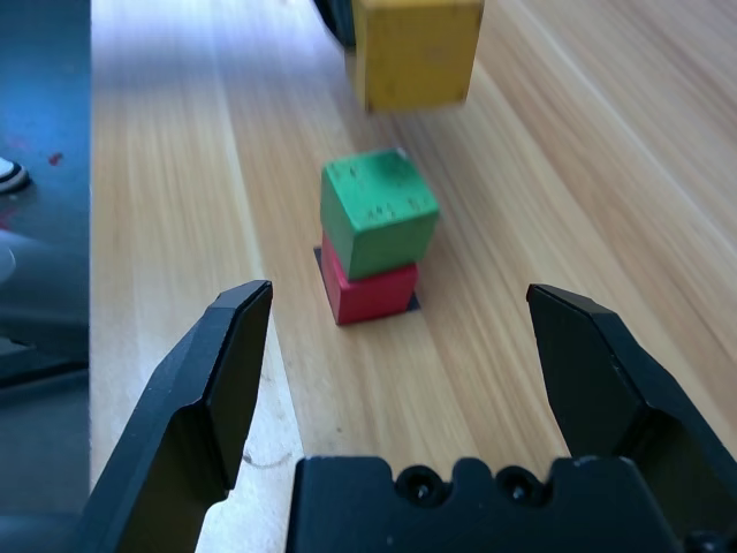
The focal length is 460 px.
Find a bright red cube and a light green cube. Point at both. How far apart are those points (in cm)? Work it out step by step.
Bright red cube: at (371, 295), depth: about 22.8 cm
Light green cube: at (378, 214), depth: about 18.9 cm
Offset across the image: about 3.5 cm
Depth offset = 22.8 - 18.9 = 3.9 cm
Total distance = sqrt(offset across the image^2 + depth offset^2) = sqrt(3.5^2 + 3.9^2) = 5.2 cm
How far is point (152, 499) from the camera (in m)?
0.07
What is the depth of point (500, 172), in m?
0.33
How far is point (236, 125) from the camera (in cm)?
32.4
